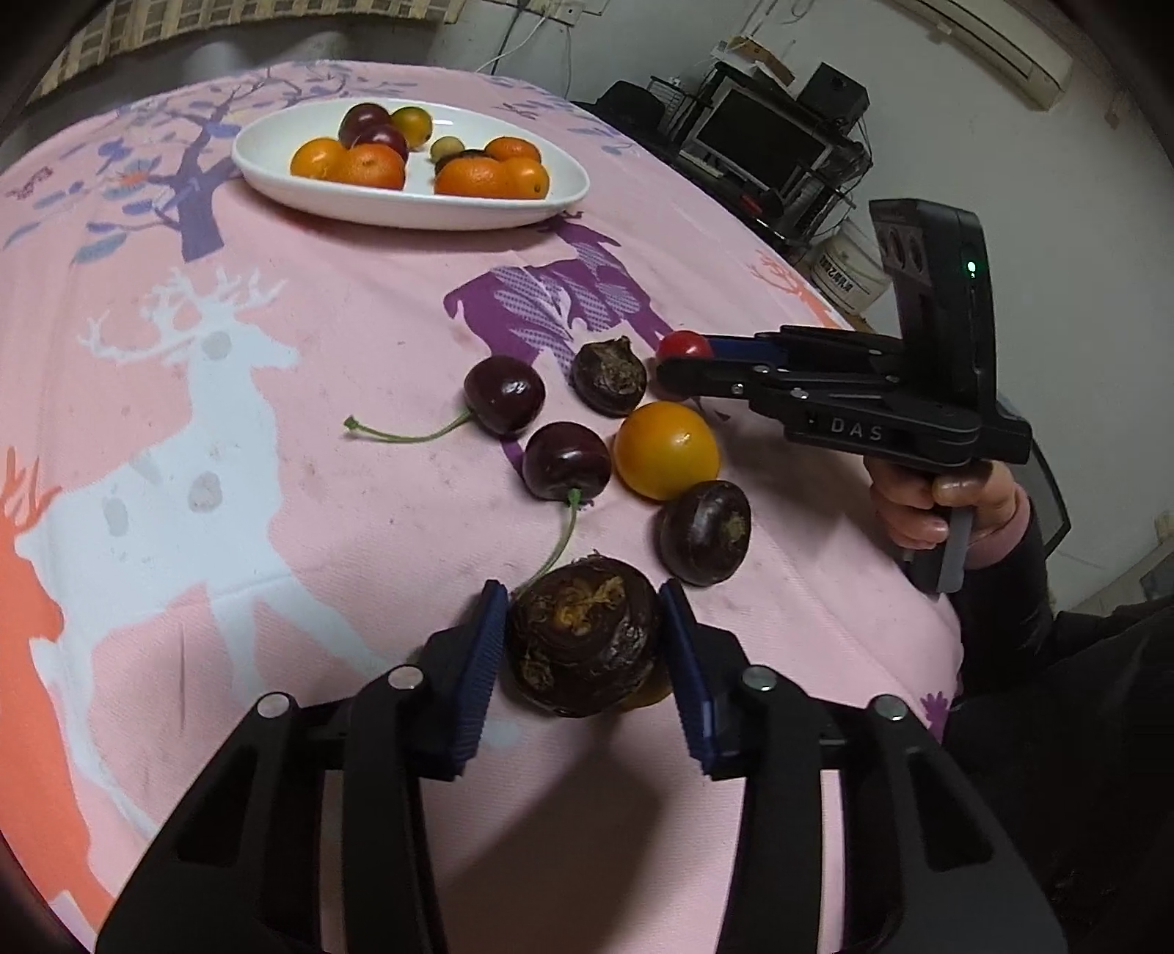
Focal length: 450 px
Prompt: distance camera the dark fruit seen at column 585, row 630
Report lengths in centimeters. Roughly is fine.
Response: ~10 centimeters

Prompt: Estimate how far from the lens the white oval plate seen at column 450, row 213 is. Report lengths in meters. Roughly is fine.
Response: ~0.19 meters

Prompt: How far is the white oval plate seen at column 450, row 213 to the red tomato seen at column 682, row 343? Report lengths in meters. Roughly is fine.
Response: ~0.13 meters

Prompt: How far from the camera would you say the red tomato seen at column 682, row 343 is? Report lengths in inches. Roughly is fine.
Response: ~8 inches

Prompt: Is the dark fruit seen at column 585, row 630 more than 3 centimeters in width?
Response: yes

